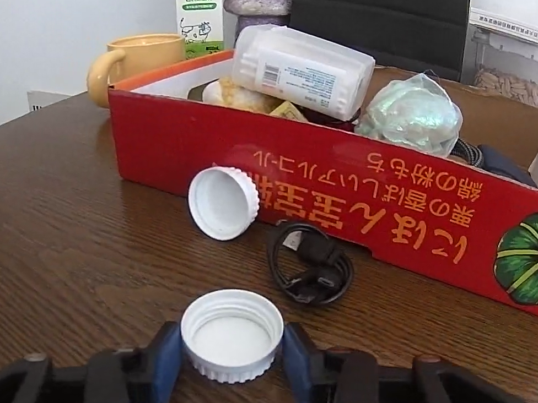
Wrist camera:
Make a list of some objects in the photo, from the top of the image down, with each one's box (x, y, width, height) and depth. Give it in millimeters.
- clear plastic container: [232, 25, 143, 96], 228 mm
- yellow mug: [87, 34, 99, 74], 414 mm
- black coiled cable: [267, 222, 87, 84], 192 mm

